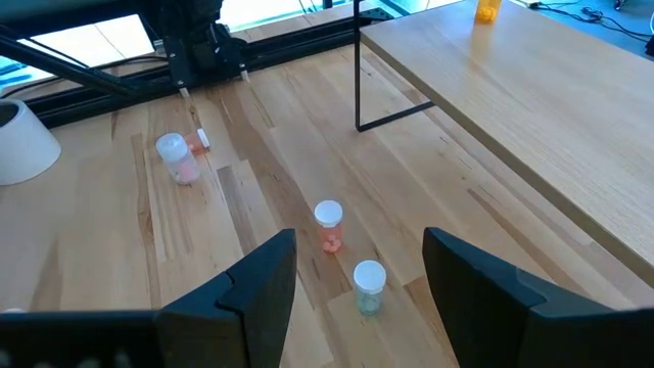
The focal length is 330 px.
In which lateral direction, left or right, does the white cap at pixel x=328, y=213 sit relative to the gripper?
Left.

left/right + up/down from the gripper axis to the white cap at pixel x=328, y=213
Left: 0.016 m and down: 0.079 m.

